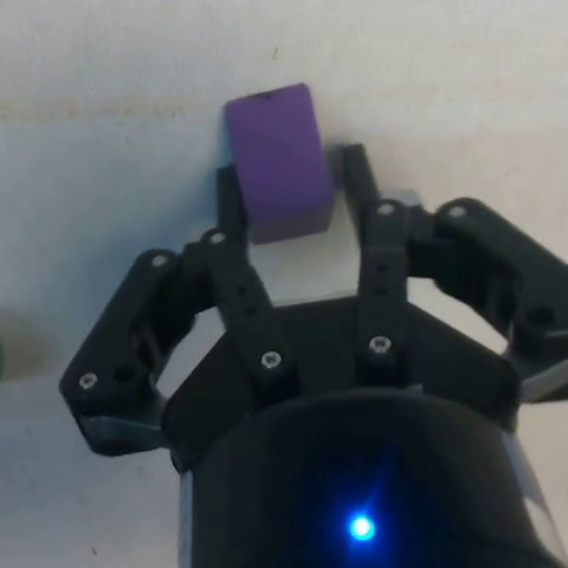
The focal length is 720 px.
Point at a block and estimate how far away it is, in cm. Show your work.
Position in the image: (273, 142)
Edge pixels: (237, 175), (324, 154)
Size in the image = √((324 − 237)² + (175 − 154)²) = 89 px
Physical size ≈ 2.8 cm
Distance from the camera = focal length × physical size / size in the image = 720 × 2.8 / 89 = 22.7 cm
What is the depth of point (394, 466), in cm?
10.7
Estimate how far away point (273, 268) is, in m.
0.277
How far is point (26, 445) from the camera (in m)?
0.331
